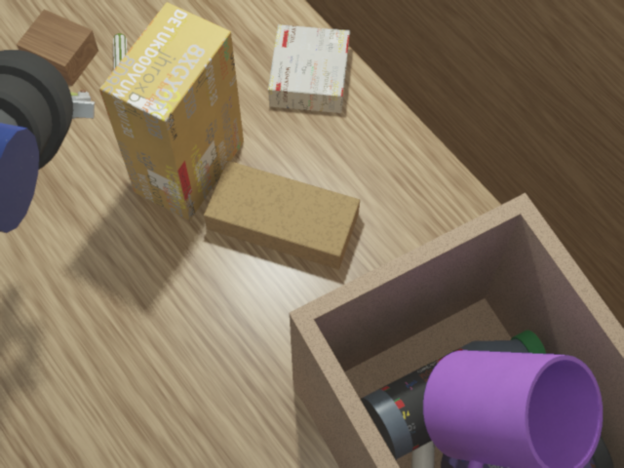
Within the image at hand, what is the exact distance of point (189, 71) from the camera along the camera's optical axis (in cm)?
78.0

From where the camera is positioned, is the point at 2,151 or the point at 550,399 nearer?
the point at 2,151

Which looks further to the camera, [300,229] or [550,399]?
[300,229]

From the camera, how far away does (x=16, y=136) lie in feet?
1.685

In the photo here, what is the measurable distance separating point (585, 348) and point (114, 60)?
1.769 feet

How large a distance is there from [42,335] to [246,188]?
0.730ft

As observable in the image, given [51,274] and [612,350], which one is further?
[51,274]

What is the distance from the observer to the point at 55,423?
0.833m

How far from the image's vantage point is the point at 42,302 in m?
0.880

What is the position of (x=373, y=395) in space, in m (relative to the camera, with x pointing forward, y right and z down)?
(0.744, 0.047, 0.122)

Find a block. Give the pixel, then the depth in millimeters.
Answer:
[60, 44], 962 millimeters

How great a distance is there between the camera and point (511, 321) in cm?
84.5

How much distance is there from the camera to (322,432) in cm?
81.6

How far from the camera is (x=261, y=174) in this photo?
903mm

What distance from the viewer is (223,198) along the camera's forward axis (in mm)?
892

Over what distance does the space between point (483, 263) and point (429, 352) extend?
0.111 meters

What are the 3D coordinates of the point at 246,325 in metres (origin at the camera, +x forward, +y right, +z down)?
(0.871, -0.058, 0.081)

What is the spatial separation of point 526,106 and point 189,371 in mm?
800
